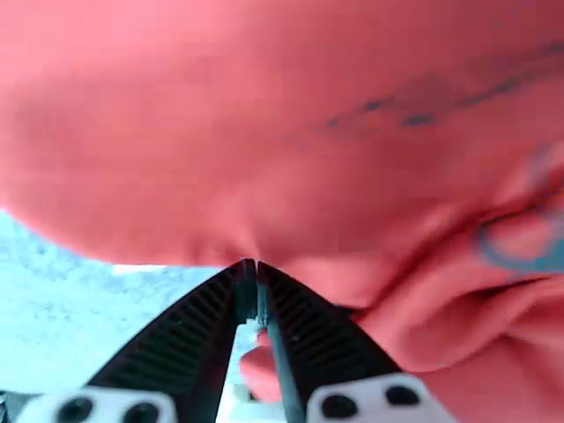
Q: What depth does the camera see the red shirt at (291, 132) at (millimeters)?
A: 118 mm
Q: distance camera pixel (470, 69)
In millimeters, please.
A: 101 mm
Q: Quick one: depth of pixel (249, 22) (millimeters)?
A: 93 mm
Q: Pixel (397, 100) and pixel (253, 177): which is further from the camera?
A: Pixel (253, 177)
